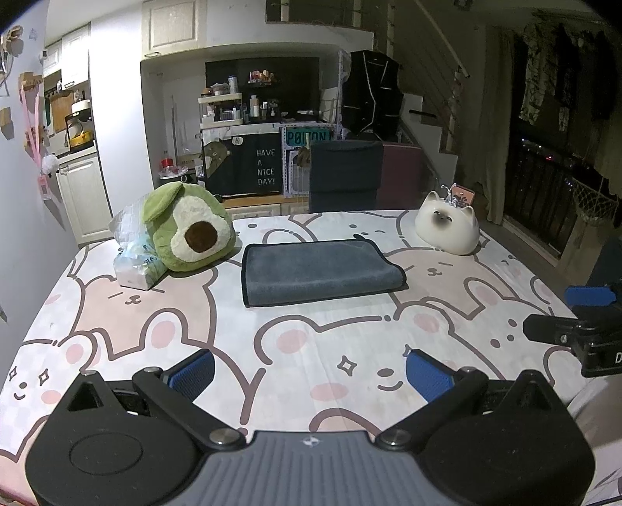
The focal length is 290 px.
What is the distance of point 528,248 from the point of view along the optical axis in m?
2.238

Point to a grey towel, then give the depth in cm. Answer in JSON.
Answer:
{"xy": [318, 271], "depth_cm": 54.9}

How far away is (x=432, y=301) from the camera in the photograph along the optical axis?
19.93 inches

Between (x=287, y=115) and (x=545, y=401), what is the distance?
254.9 cm

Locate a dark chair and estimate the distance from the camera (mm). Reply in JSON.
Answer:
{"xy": [344, 175], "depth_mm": 1347}

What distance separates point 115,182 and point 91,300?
187.7 cm

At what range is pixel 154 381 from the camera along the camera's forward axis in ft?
0.272

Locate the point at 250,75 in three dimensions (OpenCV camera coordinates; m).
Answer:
(-0.444, -1.551, 1.714)

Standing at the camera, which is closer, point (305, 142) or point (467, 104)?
point (305, 142)

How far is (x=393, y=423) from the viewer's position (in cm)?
32.0

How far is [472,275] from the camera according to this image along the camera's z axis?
573mm

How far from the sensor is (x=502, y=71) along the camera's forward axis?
185.1 centimetres

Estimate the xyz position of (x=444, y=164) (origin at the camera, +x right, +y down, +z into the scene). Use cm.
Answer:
(121.4, -107.9, 226.0)

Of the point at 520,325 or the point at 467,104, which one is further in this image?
the point at 467,104

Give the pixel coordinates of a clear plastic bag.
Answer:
(133, 253)

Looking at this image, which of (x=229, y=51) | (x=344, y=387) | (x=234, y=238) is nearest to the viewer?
(x=344, y=387)

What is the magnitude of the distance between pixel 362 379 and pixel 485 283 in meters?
0.385

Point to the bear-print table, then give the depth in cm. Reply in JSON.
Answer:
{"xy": [311, 350], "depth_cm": 41.5}

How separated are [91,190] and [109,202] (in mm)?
208

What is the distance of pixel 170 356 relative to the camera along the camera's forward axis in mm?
392

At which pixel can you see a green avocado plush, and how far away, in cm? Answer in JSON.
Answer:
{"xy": [186, 230], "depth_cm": 52.4}

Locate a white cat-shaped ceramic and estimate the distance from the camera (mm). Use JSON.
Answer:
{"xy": [447, 228], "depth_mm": 621}

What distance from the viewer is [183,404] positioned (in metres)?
0.072
